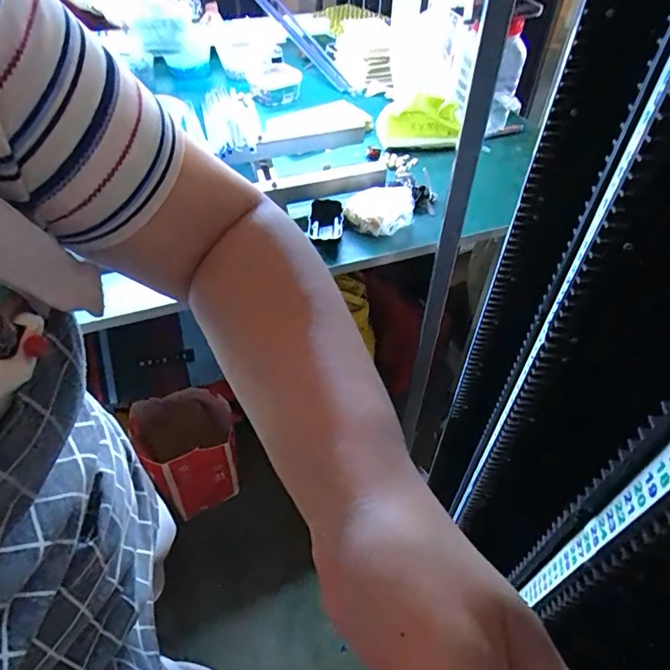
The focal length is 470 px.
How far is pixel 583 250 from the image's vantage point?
0.301m

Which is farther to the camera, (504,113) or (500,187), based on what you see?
(504,113)

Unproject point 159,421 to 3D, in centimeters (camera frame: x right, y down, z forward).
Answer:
(-43.0, 21.1, 116.0)

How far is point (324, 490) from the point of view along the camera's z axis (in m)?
0.179

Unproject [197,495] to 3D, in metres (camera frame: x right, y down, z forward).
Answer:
(-0.337, 0.394, 1.163)

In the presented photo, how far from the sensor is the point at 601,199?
0.280 meters

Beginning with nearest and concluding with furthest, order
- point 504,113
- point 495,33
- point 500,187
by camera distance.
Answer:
point 495,33 → point 500,187 → point 504,113

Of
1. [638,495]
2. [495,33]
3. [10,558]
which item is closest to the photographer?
[638,495]

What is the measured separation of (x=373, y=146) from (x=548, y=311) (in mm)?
706

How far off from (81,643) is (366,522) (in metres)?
0.398

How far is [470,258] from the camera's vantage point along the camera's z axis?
114.3cm

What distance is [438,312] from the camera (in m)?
0.708

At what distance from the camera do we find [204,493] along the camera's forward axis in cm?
116.6

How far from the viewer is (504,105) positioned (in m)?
1.057

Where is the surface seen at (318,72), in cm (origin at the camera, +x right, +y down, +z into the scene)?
(-4.3, -68.9, 123.9)

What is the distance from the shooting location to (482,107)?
53.5 cm

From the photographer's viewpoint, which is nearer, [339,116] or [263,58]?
[339,116]

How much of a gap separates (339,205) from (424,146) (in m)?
0.286

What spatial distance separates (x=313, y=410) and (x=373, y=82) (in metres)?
1.187

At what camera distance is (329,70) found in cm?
121.3

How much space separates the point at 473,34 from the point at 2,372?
40.94 inches

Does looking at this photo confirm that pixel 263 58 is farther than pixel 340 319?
Yes

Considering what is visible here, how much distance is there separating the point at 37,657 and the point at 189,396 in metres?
0.875
